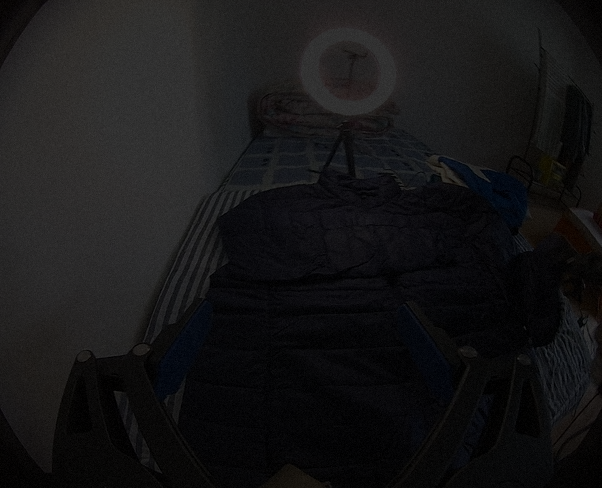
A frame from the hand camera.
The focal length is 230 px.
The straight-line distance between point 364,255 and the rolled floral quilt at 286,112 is 962 millimetres.
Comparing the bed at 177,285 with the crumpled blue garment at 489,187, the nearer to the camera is the bed.
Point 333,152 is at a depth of 685 millimetres.
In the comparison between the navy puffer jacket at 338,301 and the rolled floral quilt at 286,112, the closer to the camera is the navy puffer jacket.
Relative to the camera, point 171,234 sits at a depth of 444 millimetres.
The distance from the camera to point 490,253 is 366 millimetres.
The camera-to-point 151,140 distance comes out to 340 millimetres.
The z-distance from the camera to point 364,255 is 410 millimetres.
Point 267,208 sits 525 millimetres from the camera.
